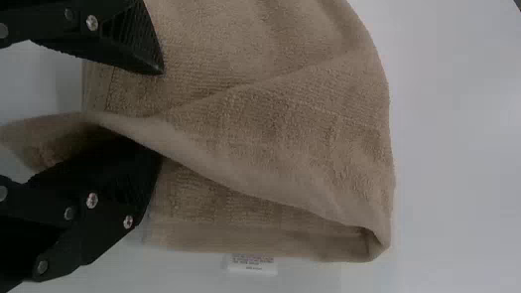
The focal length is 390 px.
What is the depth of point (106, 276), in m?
0.167
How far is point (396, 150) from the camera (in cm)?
28.9
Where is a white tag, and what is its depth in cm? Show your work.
Pixel: (237, 263)
Endpoints: (224, 261), (276, 266)
Size in pixels = √((276 - 224)² + (266 - 261)²) = 52 px
True size ≈ 2.8 cm
Depth = focal length · true size / size in pixels = 390 · 2.8 / 52 = 21.0 cm
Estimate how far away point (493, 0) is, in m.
0.518
